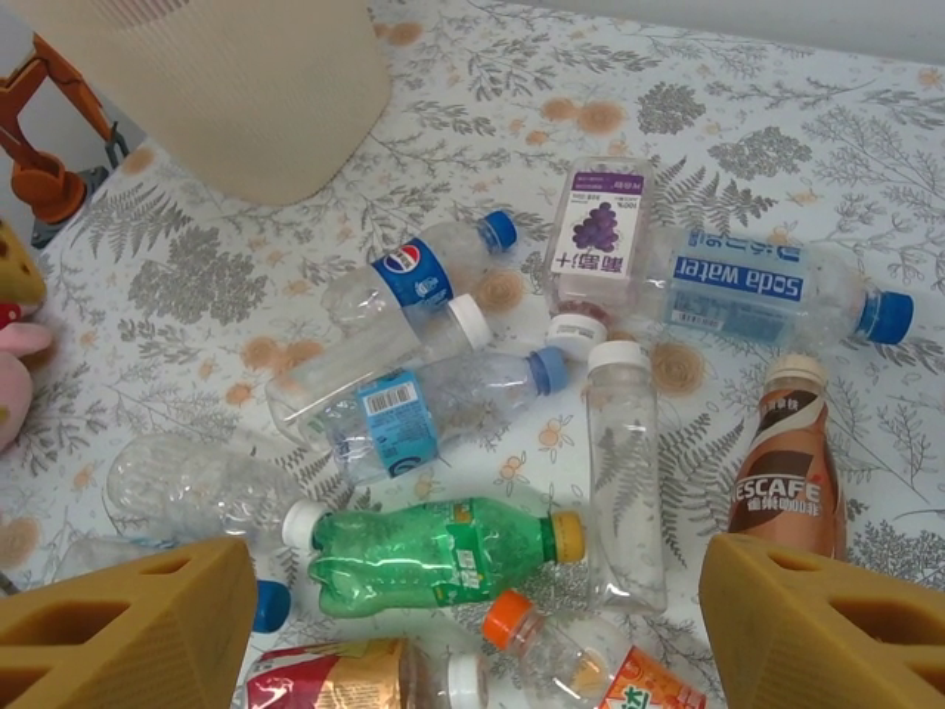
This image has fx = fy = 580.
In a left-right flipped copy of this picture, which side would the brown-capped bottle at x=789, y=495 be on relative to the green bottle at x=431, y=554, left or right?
left
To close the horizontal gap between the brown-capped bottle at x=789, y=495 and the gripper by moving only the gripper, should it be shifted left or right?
right
